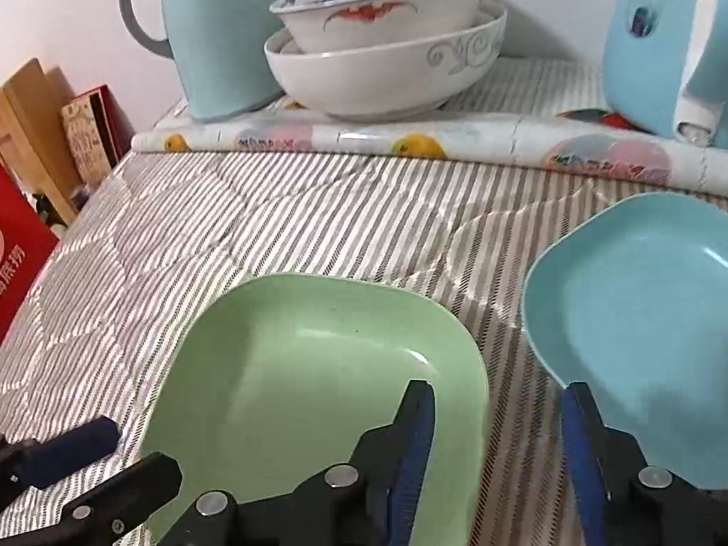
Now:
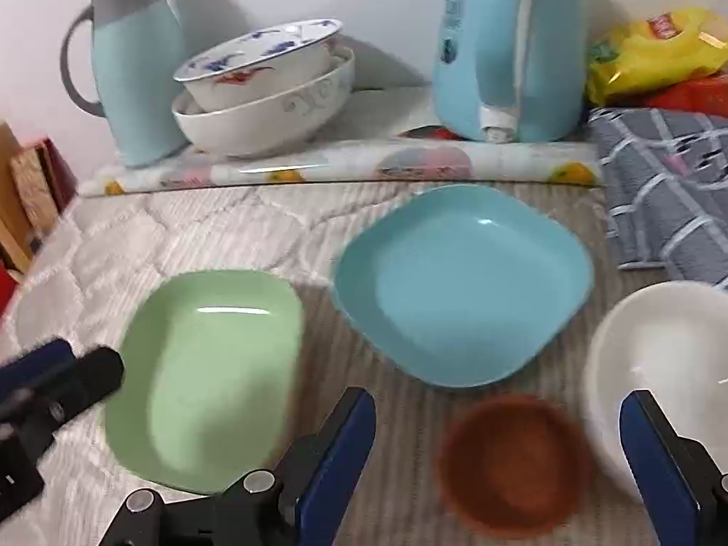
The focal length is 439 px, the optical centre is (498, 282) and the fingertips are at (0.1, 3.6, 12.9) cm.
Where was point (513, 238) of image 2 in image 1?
out of view
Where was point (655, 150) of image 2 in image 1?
out of view
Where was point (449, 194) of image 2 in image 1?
[658, 204]
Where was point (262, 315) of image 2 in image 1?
[403, 354]
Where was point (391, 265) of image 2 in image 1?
[588, 292]
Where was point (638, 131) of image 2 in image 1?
out of view
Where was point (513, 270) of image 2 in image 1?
out of view
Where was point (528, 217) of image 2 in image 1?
out of view
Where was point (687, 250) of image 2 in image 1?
out of view
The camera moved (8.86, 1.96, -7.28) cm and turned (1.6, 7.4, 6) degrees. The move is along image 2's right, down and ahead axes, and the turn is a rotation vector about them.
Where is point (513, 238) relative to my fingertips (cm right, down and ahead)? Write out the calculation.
Match in image 1: out of view, so can't triangulate
Estimated depth: about 30.6 cm
Right of the camera = (x - centre x) * depth / focal length = (513 - 498) * 30.6 / 439 = 1.0 cm
Down from the camera = (y - centre y) * depth / focal length = (238 - 282) * 30.6 / 439 = -3.1 cm
Offset = (right, down, depth) - fingertips = (1.0, -3.1, 30.6) - (0.1, 3.6, 12.9) = (0.9, -6.7, 17.7) cm
Between the fingers? no
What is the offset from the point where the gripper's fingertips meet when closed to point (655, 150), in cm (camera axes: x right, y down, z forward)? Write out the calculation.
Match in image 1: out of view, so can't triangulate
Estimated depth: about 29.8 cm
Right of the camera: about 11.5 cm
Down from the camera: about -9.7 cm
Offset = (right, down, depth) - fingertips = (11.5, -9.7, 29.8) - (0.1, 3.6, 12.9) = (11.4, -13.3, 16.9) cm
Between the fingers? no
